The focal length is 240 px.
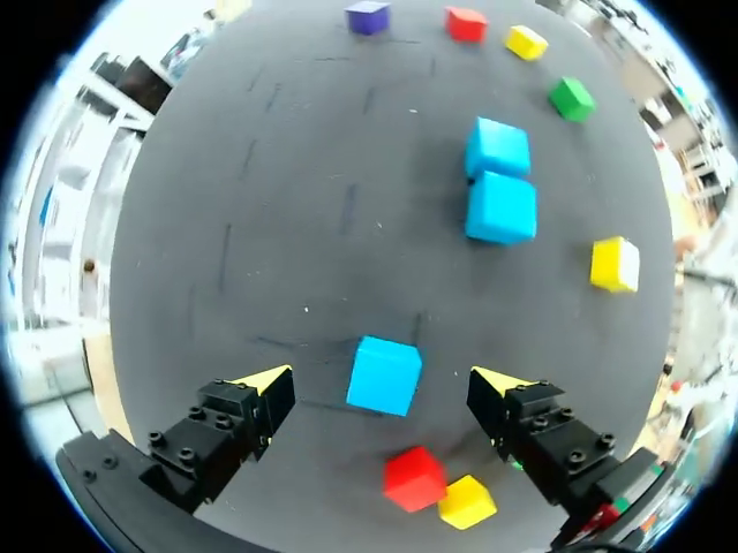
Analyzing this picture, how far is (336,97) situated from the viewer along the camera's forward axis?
141 millimetres

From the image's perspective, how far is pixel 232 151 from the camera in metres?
0.14

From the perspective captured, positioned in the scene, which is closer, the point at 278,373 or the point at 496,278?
the point at 278,373

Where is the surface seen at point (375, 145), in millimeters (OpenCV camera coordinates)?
(-3, -87, 138)

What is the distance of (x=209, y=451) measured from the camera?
39mm

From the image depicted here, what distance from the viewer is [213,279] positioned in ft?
0.46

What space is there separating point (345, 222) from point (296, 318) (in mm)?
63

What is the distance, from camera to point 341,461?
0.432 feet

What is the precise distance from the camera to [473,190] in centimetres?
12.5

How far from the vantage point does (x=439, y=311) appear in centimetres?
13.3

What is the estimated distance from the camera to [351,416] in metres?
0.13

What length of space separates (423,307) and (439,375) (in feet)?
0.14

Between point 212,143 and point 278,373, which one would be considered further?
point 212,143

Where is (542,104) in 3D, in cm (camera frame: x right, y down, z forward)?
(14.2, -15.6, 13.3)

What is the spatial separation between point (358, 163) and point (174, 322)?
0.18 metres

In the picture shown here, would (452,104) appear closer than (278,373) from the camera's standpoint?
No

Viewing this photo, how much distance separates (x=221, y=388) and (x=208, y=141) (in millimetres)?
203

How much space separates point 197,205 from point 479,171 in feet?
0.65

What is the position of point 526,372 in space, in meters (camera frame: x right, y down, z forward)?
(0.095, 0.059, 0.129)

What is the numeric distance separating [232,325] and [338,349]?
0.246ft

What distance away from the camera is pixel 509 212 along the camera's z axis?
103 millimetres
